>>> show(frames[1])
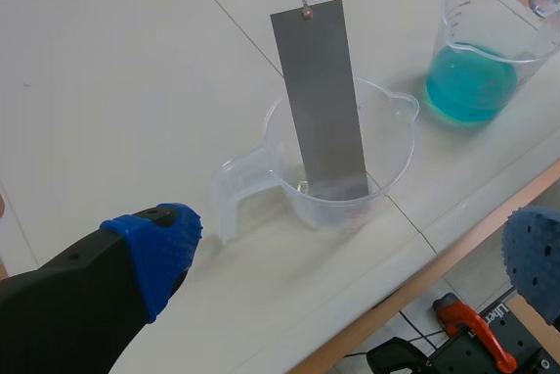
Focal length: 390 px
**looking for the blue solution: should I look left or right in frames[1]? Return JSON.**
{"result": "right"}

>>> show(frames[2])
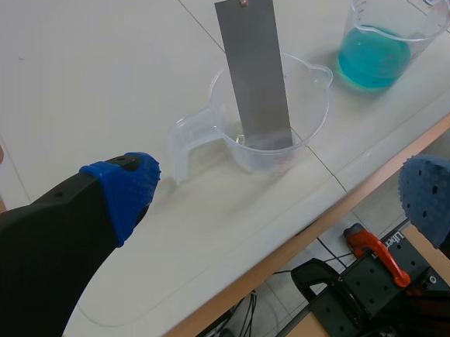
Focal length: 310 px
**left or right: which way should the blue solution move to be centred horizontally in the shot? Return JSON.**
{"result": "left"}

